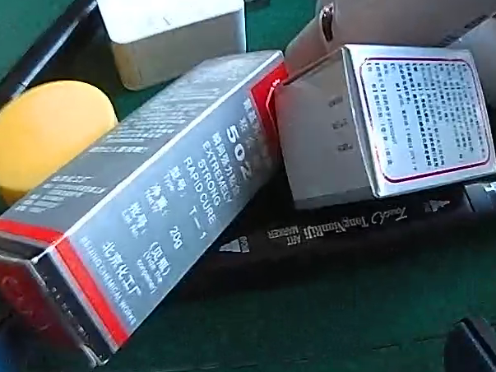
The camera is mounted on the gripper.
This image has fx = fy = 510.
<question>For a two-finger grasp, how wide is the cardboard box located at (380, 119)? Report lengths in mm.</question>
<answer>I'd put it at 33 millimetres.</answer>
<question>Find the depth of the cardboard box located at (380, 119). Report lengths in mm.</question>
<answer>It's 104 millimetres away.</answer>
